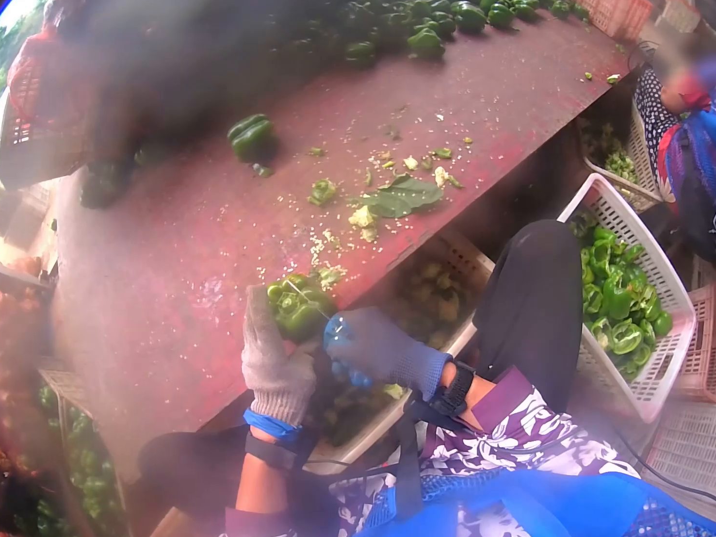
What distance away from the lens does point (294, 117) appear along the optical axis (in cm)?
54.6

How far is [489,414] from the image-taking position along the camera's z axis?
0.845 ft

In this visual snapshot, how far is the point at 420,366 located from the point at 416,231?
0.744ft

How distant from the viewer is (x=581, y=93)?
484 mm

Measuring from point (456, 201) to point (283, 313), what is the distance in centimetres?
30.6

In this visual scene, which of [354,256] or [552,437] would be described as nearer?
[552,437]

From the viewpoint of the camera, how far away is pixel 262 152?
0.495 m

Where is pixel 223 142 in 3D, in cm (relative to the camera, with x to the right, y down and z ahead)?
(-28.6, -27.1, 55.2)

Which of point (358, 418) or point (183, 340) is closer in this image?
point (183, 340)

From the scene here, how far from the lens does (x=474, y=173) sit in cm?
45.0

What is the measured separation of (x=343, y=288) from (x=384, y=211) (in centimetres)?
13.1

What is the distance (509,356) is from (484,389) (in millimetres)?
64

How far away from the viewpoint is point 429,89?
1.721 feet

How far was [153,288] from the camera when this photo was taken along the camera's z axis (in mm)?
479

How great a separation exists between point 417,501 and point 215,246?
49.5 cm

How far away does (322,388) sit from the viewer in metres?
0.603

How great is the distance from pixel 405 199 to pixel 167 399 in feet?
1.728

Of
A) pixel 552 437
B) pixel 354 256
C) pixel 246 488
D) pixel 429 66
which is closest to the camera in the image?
pixel 552 437

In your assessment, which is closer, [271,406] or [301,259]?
[271,406]

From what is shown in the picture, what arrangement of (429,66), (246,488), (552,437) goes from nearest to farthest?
(552,437)
(246,488)
(429,66)

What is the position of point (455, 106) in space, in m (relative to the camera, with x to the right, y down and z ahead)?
(0.187, -0.320, 0.500)

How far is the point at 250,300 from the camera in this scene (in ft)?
1.055

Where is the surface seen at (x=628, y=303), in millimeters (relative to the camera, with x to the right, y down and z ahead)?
(581, 61, 443)
